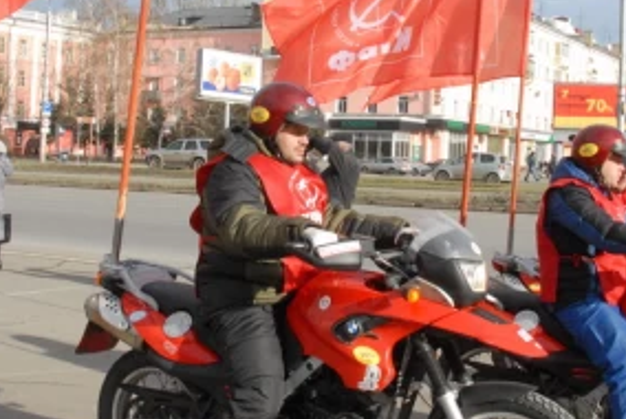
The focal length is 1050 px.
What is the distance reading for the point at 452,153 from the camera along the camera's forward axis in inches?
2981

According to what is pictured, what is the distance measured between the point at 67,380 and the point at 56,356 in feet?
2.81

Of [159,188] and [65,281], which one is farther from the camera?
[159,188]

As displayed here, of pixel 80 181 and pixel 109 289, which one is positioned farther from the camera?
pixel 80 181

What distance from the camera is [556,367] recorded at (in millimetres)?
4594

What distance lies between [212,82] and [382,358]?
176ft

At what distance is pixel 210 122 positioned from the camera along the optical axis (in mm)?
77814

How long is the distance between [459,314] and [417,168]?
196 ft

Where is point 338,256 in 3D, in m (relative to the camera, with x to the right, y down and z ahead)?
(0.09, 0.17, 3.72)

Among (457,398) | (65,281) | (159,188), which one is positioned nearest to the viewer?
(457,398)

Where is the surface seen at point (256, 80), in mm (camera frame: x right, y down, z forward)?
(-3204, -7389, 60228)

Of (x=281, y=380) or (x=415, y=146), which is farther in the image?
(x=415, y=146)

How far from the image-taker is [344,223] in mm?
4495

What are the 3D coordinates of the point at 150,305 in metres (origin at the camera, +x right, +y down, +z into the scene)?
(-0.71, 0.42, 4.64)

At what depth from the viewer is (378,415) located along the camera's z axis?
13.3ft

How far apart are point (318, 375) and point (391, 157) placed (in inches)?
2644

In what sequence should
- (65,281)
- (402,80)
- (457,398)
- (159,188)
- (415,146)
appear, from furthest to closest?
(415,146) → (159,188) → (65,281) → (402,80) → (457,398)

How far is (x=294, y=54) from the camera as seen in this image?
8.51 m

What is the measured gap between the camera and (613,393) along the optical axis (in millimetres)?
4420

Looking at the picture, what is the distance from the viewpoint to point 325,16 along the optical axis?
850 centimetres

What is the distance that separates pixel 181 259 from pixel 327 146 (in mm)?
9038

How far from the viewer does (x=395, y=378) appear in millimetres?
3978

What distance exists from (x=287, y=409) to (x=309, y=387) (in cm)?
14
